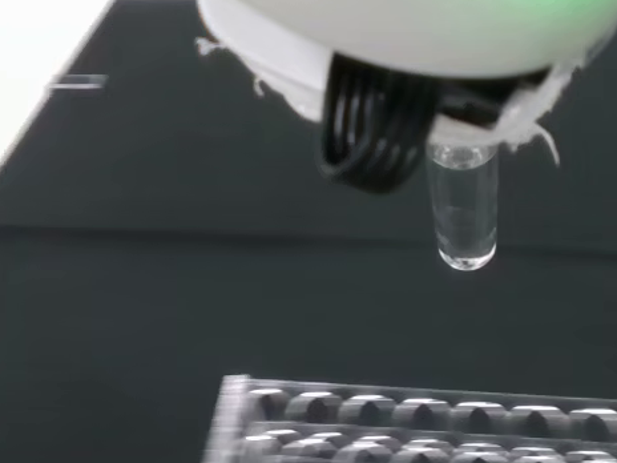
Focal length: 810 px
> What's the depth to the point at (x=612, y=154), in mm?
approx. 562 millimeters
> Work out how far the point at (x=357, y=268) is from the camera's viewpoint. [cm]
approx. 51.2 centimeters
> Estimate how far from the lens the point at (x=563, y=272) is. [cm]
approx. 48.9 centimeters
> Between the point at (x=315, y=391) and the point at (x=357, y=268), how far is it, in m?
approx. 0.120 meters
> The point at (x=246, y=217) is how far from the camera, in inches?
approx. 22.0 inches
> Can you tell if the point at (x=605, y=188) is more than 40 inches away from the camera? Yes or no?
no
